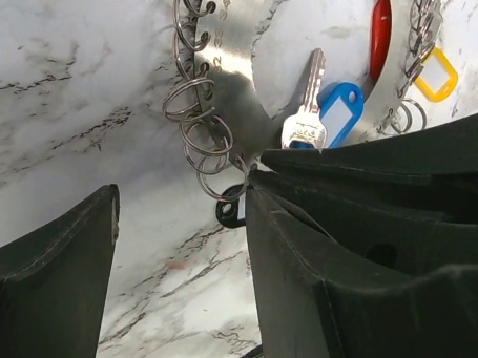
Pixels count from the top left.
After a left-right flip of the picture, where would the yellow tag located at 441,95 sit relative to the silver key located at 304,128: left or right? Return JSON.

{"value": "left"}

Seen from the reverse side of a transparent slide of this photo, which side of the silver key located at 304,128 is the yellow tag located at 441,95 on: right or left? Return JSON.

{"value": "left"}

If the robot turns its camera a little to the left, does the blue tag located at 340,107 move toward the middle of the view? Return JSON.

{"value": "no"}

